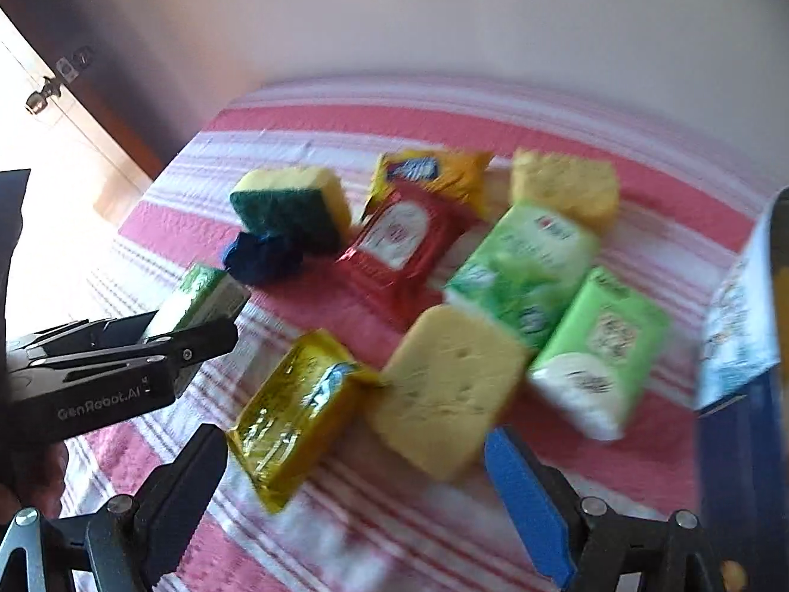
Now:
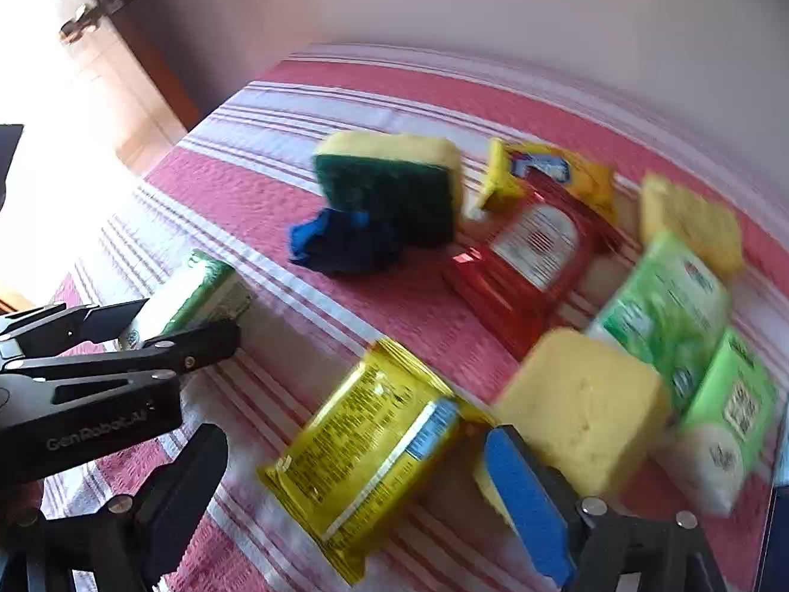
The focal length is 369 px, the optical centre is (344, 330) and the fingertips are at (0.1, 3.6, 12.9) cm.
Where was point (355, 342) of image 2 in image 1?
[274, 336]
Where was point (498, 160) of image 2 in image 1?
[379, 171]
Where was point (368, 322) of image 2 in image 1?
[283, 319]
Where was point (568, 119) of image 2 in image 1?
[454, 119]
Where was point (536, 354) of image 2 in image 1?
[416, 326]
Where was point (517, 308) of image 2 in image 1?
[385, 288]
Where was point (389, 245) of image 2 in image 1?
[291, 256]
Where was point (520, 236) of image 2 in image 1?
[380, 231]
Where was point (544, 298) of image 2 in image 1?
[403, 276]
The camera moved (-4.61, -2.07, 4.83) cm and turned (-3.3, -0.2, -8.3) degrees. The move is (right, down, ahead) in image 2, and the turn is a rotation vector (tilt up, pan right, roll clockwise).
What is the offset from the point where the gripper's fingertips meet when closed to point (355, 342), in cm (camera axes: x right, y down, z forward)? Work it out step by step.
Match in image 1: (274, 336)
Lens distortion: small
With the camera's turn undone = (274, 336) rotated by (3.3, 0.2, 8.3) degrees = (277, 305)
Parallax in x = 277 - 355 = -78 px
Pixels from centre = 277 - 344 = -67 px
Depth = (focal length * move right - pixels from centre * move ahead) / parallax = (369 * (-4.61) - (-67) * 4.83) / (-78) = (-1701.09 - (-323.61)) / (-78) = -1377.48 / (-78) = 17.7 cm
Right of the camera = (x - centre x) * depth / focal length = (355 - 344) * 17.7 / 369 = 0.5 cm
Down from the camera = (y - centre y) * depth / focal length = (342 - 330) * 17.7 / 369 = 0.6 cm
Offset = (right, down, depth) - fingertips = (0.5, 0.6, 17.7) - (0.1, 3.6, 12.9) = (0.4, -3.0, 4.8) cm
Between the fingers? no
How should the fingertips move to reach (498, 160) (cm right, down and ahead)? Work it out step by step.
Match in image 1: (379, 171)
Lens distortion: too large to triangulate
Estimated depth: about 17.6 cm
Right of the camera: about 8.5 cm
Down from the camera: about -9.4 cm
Offset = (right, down, depth) - fingertips = (8.5, -9.4, 17.6) - (0.1, 3.6, 12.9) = (8.4, -13.0, 4.7) cm
Between the fingers? no
